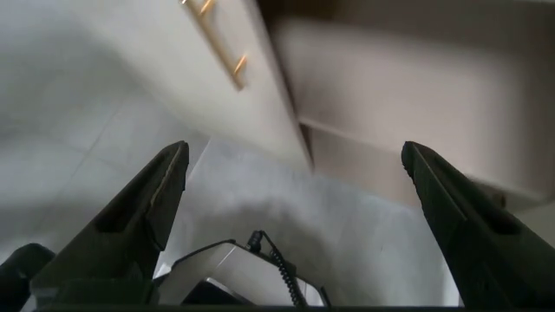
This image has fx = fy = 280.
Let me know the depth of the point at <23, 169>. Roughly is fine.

about 547 millimeters

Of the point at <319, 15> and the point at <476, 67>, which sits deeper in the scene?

the point at <319, 15>

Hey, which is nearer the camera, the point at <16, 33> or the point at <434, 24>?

the point at <16, 33>

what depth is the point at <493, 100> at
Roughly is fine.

about 466 millimeters

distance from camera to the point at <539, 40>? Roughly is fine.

about 480 millimeters

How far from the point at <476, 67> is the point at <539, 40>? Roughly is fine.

about 106 millimeters

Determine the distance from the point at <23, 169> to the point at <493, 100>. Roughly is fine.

about 863 millimeters

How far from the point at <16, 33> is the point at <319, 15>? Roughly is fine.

about 526 millimeters

